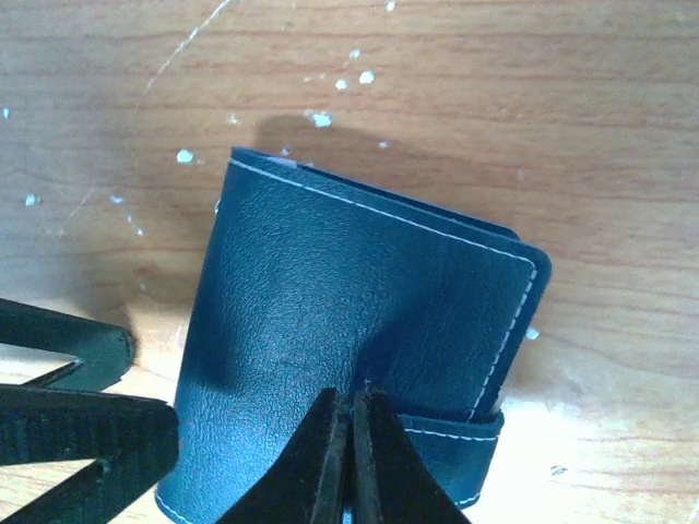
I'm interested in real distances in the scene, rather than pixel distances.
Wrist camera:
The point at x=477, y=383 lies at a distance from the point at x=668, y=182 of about 0.063 m.
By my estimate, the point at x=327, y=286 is 0.099 m from the camera.
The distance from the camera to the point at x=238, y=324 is 0.106 m.
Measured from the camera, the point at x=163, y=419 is 0.089 m away.
